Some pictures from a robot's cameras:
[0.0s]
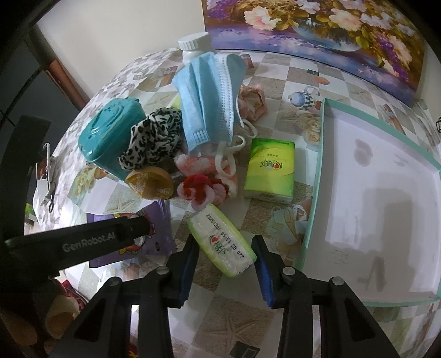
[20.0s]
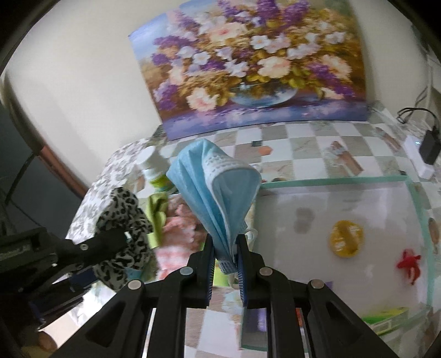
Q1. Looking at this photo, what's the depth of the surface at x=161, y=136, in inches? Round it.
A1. Depth: 21 inches.

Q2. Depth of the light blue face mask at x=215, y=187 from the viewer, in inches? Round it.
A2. Its depth is about 3 inches.

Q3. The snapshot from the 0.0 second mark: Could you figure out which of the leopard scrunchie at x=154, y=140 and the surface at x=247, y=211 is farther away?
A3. My answer is the surface at x=247, y=211.

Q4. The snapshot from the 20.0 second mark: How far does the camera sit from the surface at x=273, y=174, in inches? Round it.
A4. 12 inches from the camera.

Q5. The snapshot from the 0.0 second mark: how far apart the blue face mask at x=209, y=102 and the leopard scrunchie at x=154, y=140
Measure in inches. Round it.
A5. About 2 inches.

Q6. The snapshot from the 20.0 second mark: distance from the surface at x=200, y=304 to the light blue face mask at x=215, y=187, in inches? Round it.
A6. It comes to 2 inches.

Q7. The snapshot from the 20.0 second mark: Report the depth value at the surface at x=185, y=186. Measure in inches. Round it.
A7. Somewhere near 4 inches.

